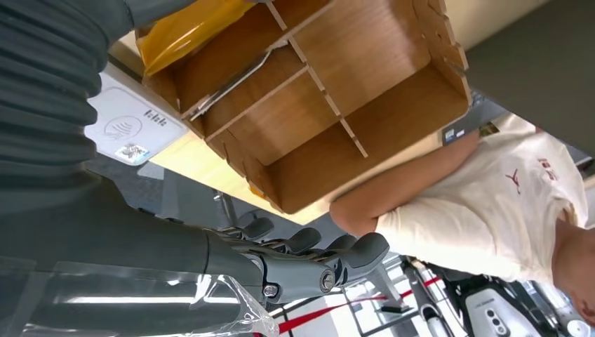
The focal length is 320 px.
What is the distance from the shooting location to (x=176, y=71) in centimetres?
25.8

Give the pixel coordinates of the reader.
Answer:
(130, 124)

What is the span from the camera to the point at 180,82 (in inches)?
9.90

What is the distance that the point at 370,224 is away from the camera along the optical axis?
0.673m
